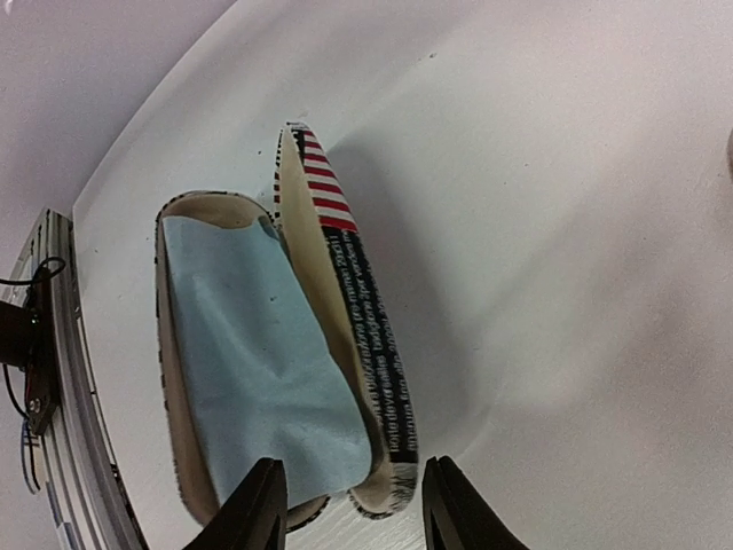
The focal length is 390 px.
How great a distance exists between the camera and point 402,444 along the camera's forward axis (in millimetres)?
89

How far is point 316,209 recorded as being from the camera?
11.9 centimetres

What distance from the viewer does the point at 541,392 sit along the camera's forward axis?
0.120 meters

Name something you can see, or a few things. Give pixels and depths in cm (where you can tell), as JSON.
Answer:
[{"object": "open striped case", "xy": [344, 332]}, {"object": "light-blue cloth", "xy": [252, 355], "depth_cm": 14.7}]

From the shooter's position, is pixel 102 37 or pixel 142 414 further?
pixel 102 37

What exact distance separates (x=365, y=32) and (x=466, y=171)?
14.3 centimetres

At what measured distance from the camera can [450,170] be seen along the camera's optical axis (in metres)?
0.165

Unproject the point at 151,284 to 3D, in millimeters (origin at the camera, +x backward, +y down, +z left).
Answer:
(-250, 6, 145)

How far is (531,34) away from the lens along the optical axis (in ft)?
0.547

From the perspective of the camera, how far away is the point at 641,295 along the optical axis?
0.112m

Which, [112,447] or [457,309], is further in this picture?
[112,447]

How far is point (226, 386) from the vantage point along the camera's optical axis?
14.2cm

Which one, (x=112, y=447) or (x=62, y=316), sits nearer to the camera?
(x=112, y=447)

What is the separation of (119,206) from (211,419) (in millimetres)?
284

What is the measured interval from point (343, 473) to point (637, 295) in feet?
0.392

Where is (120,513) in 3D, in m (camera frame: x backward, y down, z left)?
(-0.202, 0.163, 0.163)

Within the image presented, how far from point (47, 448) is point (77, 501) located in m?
0.083

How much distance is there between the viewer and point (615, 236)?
4.82 inches
